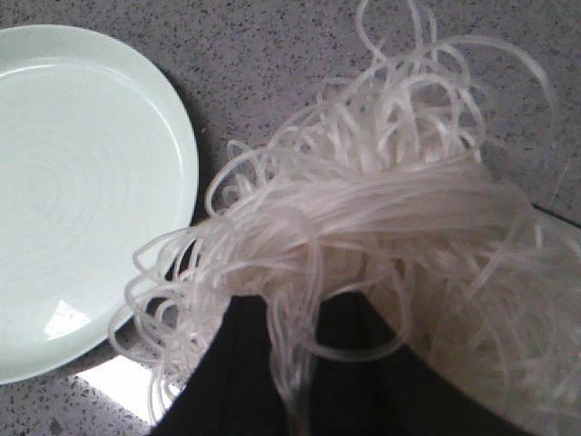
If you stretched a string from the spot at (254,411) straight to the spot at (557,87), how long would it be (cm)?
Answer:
25.2 cm.
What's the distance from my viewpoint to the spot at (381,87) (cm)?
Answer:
15.1 cm.
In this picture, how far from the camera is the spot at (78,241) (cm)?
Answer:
22.3 cm.
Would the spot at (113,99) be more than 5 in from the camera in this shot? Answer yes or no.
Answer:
Yes.
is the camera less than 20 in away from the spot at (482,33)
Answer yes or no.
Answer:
Yes.
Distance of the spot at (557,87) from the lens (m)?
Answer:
0.247 m.
